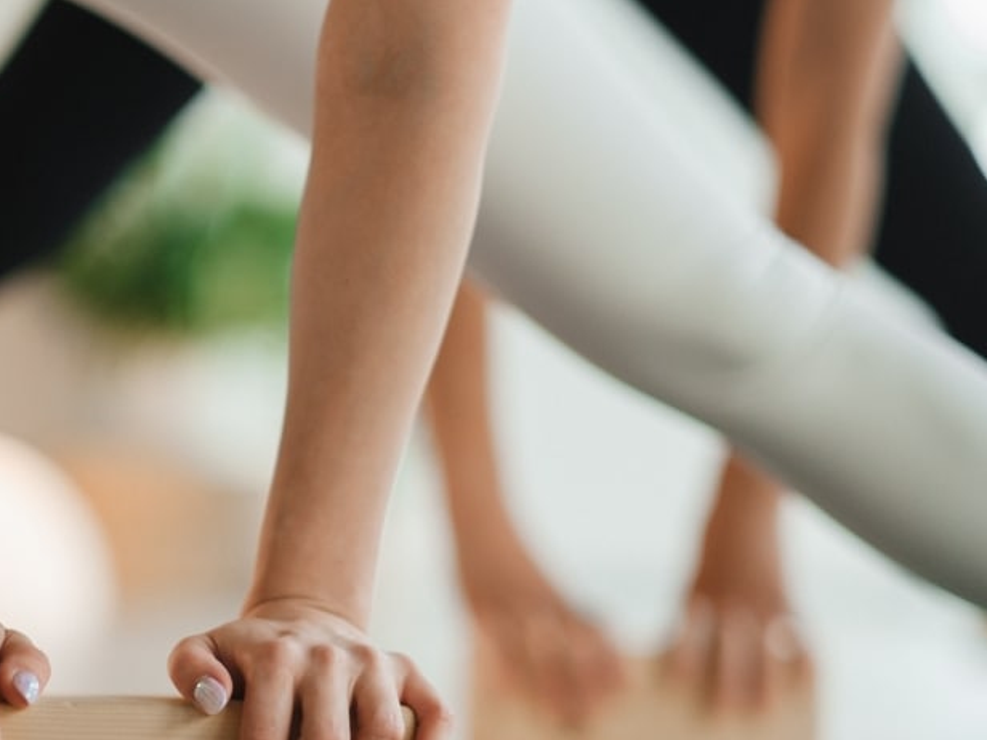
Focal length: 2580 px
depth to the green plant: 327 centimeters
